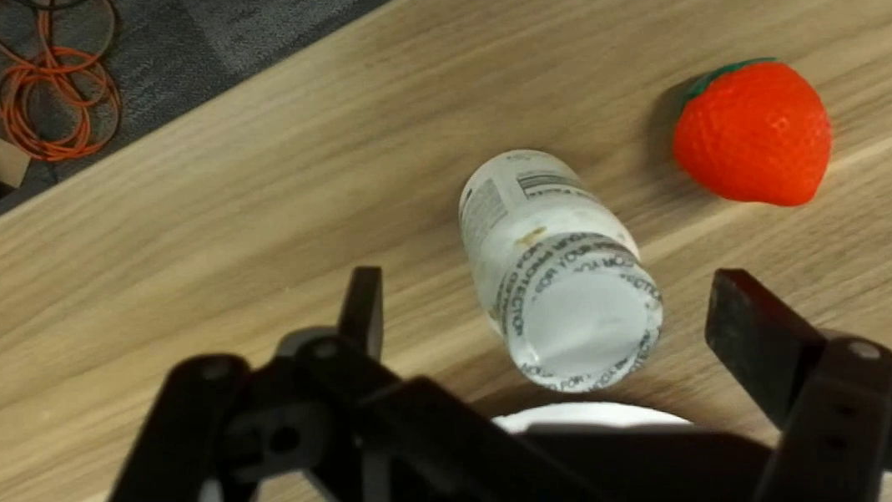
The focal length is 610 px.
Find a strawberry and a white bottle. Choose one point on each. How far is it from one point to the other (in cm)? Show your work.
Strawberry: pixel (753, 137), depth ≈ 18.1 cm
White bottle: pixel (568, 294), depth ≈ 14.6 cm
Difference in the image plane ≈ 7.5 cm
Depth difference = 18.1 − 14.6 = 3.5 cm
Straight-line distance = √(difference in the image plane² + depth difference²) = √(7.5² + 3.5²) = 8.3 cm
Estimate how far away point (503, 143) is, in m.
0.219
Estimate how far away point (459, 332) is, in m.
0.246
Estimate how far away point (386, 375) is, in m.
0.107
